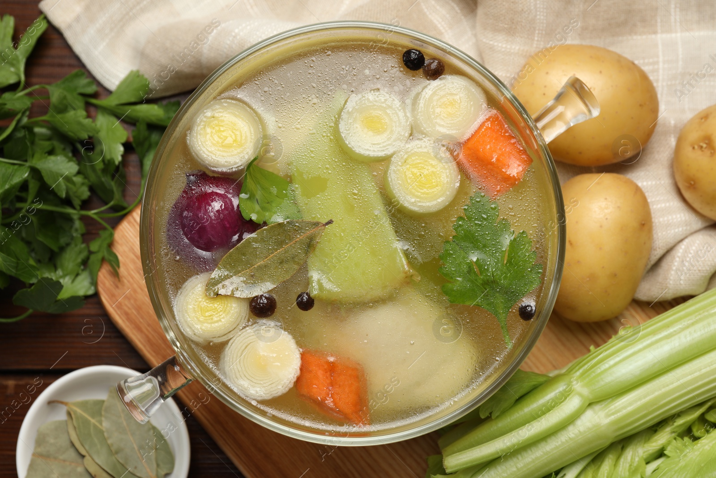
The photo places the green vegetable piece near [354, 216] at a depth of 33.2 centimeters.
The 3D distance between the raw potato near [603, 246] and the green vegetable piece near [354, 216] comes to 13.1 centimeters.
The z-distance from the camera to the leek slice near [261, 360] is 34.0 centimeters.
The carrot chunk near [494, 156] is at a depth of 34.3 centimeters.
Looking through the camera, the raw potato near [603, 246] is about 38.7 centimeters away.
The distance from the camera to the glass pot is 35.2 centimeters.
The camera is separated from the glass rim by 35.7 centimeters.
